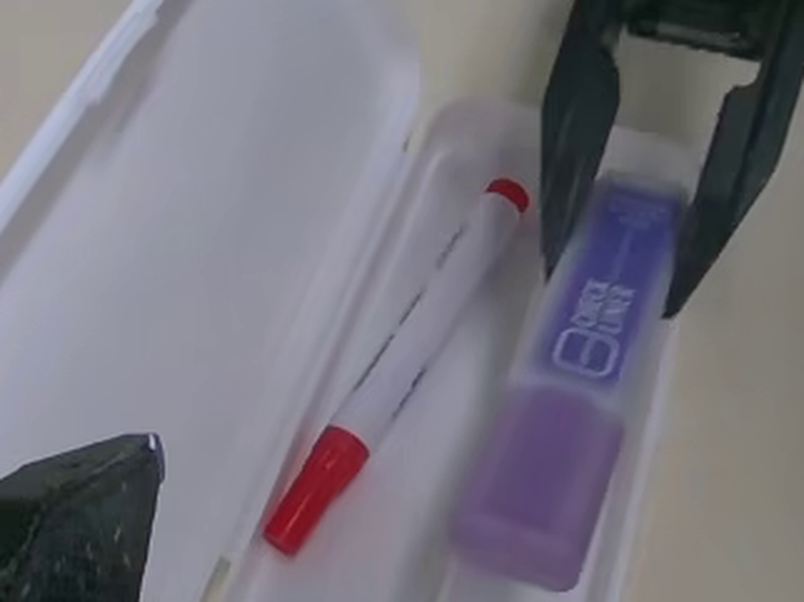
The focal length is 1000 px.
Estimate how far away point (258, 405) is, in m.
0.254
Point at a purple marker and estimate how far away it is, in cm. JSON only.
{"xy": [528, 510], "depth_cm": 21.6}
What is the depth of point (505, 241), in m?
0.273
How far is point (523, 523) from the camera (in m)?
0.215
